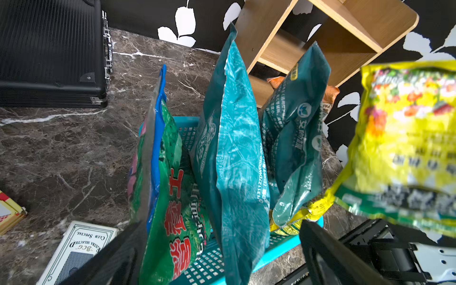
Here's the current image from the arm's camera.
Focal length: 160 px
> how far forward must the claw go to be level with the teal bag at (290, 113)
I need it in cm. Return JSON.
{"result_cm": 14.2}
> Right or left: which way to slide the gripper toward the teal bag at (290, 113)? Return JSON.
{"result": "right"}
